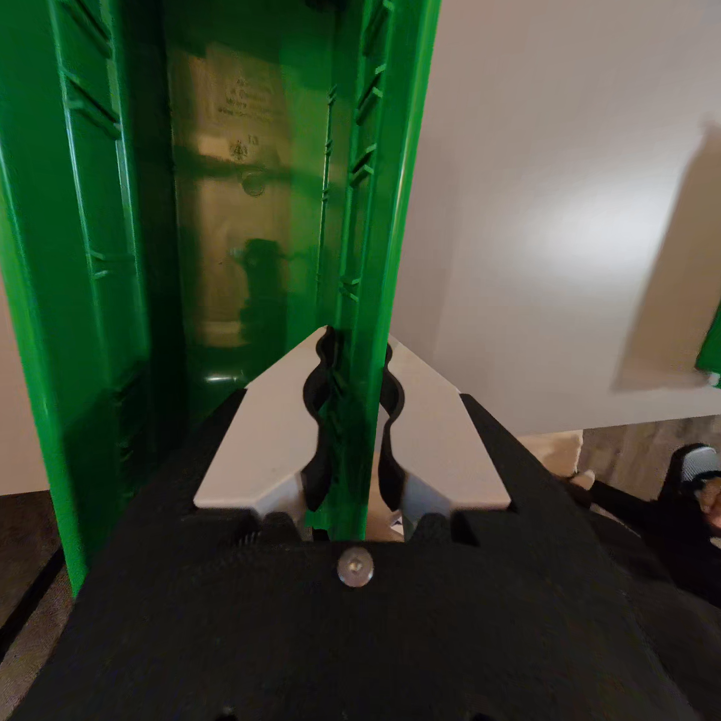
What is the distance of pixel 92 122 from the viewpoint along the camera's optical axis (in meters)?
0.10

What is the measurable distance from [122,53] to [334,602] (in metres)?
0.19

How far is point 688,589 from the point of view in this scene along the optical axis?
390mm

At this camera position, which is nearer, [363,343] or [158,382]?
[363,343]

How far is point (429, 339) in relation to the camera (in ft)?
0.95

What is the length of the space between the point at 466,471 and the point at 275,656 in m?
0.05

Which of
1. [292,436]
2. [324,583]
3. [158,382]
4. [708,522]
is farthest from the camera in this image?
[708,522]

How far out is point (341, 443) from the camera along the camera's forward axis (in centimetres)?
14.8

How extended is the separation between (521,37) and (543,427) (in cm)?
36.8

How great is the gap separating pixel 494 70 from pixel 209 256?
0.26 meters

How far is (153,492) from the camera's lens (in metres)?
0.07

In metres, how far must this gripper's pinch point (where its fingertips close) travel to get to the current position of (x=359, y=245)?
0.04

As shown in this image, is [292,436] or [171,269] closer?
[292,436]

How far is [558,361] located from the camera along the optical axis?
341mm

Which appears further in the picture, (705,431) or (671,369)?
(705,431)

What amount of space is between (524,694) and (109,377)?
151 millimetres

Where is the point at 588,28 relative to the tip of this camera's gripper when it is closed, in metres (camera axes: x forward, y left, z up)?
(0.091, -0.184, 0.253)

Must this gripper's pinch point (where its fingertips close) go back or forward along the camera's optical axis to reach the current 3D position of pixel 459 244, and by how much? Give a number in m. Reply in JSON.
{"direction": "forward", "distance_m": 0.116}

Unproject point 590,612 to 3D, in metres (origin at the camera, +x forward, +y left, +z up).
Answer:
(0.048, -0.037, -0.040)

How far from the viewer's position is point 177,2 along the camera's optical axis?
0.14 m

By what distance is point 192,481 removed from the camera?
67 millimetres

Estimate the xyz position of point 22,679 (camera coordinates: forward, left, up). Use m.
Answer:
(1.064, 1.188, -1.121)

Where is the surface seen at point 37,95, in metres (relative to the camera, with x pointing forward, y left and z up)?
(0.085, 0.091, 0.075)

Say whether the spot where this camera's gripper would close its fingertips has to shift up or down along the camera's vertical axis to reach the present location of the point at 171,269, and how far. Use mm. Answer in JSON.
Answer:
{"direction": "up", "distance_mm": 34}

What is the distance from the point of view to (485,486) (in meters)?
0.07

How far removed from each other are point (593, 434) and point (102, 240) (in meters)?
1.95

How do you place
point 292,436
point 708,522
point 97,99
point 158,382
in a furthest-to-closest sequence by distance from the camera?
point 708,522 > point 158,382 > point 97,99 > point 292,436
